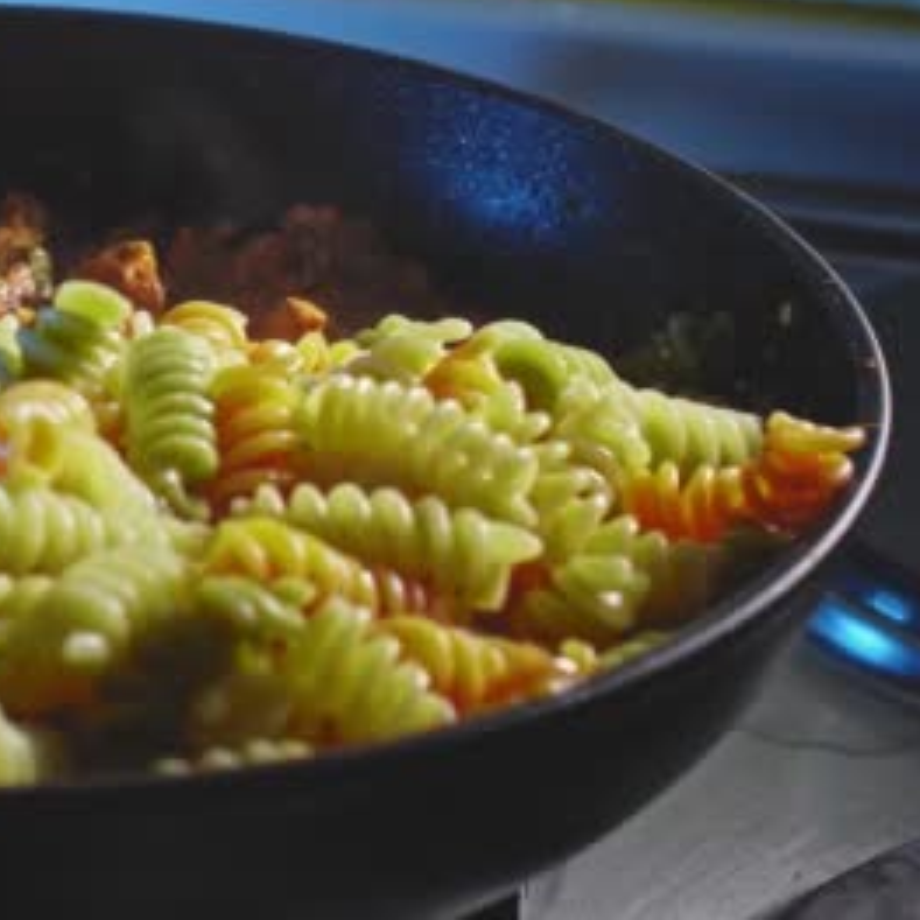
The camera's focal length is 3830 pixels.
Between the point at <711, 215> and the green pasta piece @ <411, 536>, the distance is 127 mm.
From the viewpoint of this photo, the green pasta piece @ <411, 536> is 556 mm away.
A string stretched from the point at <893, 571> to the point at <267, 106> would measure 152 mm.
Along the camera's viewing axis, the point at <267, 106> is 740 mm out.
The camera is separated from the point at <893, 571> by 667 mm.
